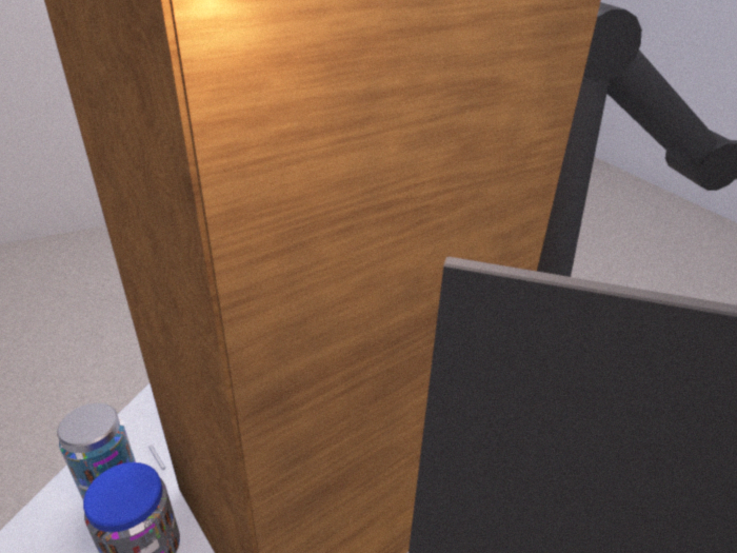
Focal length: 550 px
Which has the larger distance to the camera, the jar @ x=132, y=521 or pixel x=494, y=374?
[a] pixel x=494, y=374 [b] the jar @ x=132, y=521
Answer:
b
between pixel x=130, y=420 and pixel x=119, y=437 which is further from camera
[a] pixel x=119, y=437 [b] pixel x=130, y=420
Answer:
b
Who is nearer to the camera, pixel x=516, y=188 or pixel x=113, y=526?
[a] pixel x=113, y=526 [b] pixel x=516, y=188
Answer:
b
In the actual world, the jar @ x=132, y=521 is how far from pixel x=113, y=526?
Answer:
0.018 m
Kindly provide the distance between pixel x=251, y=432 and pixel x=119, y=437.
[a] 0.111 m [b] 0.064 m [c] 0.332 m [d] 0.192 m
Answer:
c
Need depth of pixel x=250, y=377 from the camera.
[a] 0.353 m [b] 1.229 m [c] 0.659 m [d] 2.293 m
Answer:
a
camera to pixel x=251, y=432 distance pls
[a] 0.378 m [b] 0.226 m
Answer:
a
